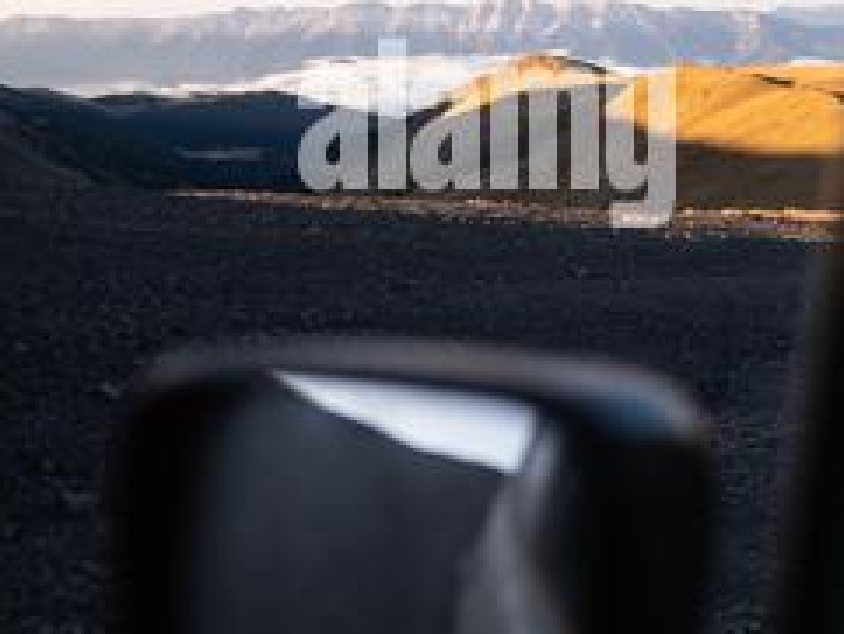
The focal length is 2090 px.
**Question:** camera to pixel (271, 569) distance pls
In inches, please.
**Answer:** about 31.3 inches

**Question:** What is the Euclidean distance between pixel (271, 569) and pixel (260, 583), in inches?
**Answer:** about 0.3 inches

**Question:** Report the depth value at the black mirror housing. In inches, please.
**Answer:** about 31.1 inches

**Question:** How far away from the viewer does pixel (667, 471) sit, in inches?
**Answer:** about 30.9 inches

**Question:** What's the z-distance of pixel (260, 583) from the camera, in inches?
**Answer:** about 31.3 inches

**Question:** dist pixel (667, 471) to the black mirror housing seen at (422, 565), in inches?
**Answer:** about 3.9 inches

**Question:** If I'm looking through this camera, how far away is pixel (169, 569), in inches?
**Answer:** about 31.3 inches

